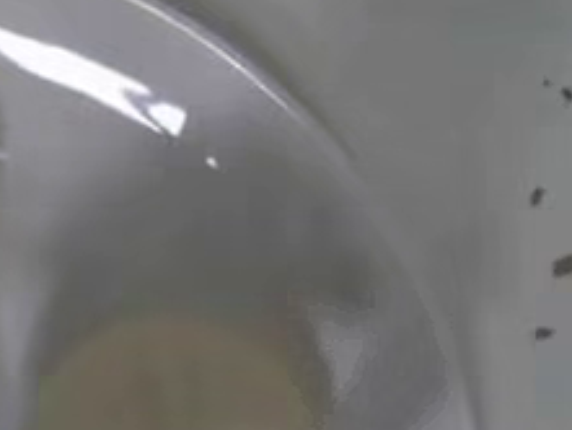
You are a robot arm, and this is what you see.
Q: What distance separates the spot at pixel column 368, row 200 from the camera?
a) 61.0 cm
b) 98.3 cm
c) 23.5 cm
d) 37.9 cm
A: c)
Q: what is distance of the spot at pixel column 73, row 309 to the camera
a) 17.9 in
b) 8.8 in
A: b)
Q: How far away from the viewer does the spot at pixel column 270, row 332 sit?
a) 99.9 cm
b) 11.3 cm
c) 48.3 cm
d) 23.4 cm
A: d)
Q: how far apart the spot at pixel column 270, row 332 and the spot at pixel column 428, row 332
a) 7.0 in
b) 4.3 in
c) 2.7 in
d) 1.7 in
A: d)
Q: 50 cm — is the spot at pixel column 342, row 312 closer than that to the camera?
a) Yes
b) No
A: a)
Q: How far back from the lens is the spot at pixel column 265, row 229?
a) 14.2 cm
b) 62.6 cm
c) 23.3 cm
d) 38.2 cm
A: c)
